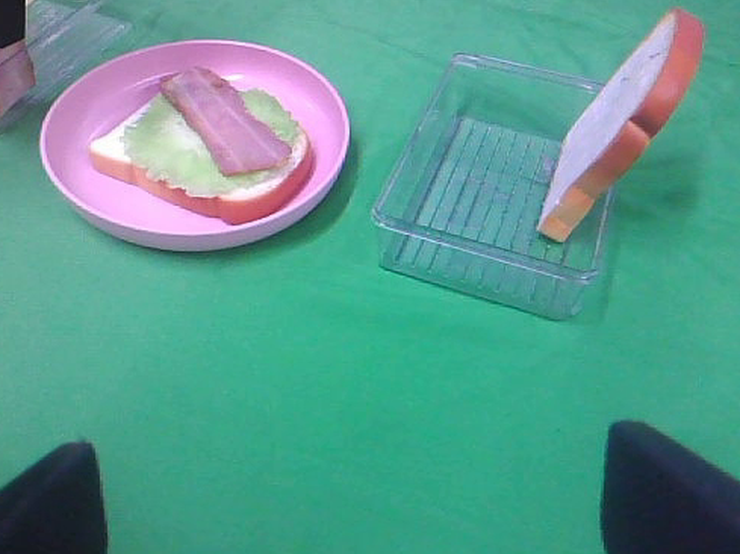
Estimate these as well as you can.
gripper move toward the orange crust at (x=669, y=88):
Right: 18.2cm, up: 2.6cm and forward: 31.5cm
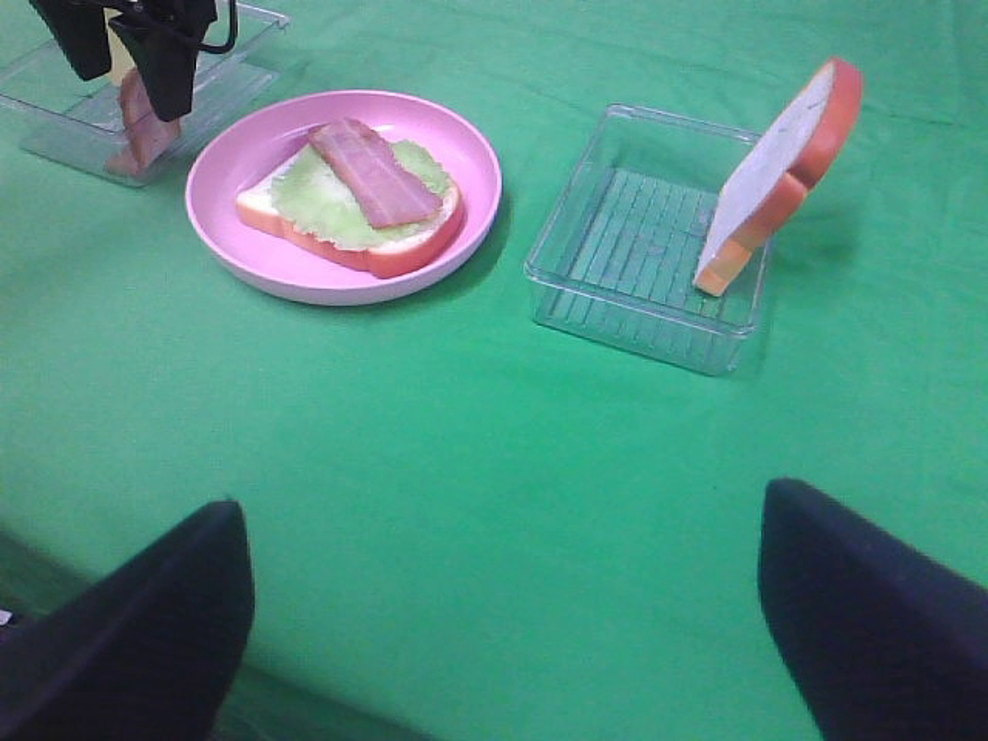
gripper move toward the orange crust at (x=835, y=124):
Right: 18.7cm, up: 3.4cm and forward: 31.9cm
